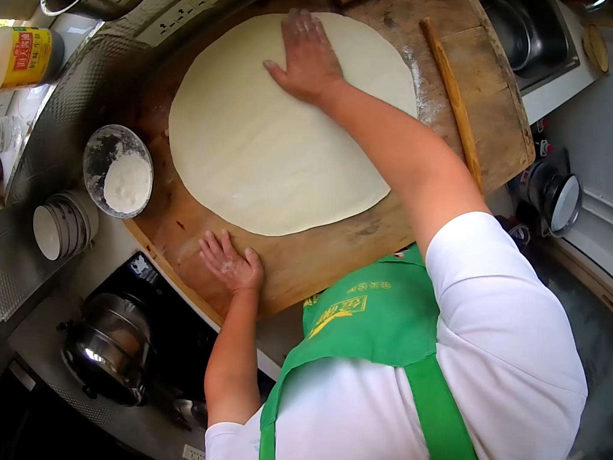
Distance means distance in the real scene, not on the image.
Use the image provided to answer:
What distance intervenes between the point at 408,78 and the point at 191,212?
1.686 feet

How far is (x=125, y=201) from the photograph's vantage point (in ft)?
1.500

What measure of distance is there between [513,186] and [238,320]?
5.356 feet

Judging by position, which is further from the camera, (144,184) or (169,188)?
(169,188)

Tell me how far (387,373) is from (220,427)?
0.825 ft

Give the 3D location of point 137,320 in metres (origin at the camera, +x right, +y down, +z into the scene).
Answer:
(-0.482, 0.264, 0.620)

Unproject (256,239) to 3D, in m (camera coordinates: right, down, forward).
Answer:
(-0.105, 0.020, 0.563)

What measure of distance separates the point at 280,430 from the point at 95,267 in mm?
800

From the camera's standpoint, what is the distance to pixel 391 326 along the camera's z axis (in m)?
0.260

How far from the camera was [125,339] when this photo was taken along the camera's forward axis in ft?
1.830

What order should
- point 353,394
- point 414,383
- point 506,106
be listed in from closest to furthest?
point 414,383, point 353,394, point 506,106

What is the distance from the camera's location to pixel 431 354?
0.190m

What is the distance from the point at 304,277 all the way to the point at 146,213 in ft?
1.294

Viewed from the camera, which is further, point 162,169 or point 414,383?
point 162,169

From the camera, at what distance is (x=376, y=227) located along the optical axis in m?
0.554

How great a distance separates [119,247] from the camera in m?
0.631

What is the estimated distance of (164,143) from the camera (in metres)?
0.456

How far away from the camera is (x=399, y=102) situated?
0.440 m

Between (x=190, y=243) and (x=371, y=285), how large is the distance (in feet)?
1.302

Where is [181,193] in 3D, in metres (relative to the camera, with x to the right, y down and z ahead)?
(-0.261, -0.074, 0.508)

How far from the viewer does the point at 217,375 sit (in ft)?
1.237

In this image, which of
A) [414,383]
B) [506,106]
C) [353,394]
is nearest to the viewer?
[414,383]

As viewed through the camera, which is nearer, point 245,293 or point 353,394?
point 353,394
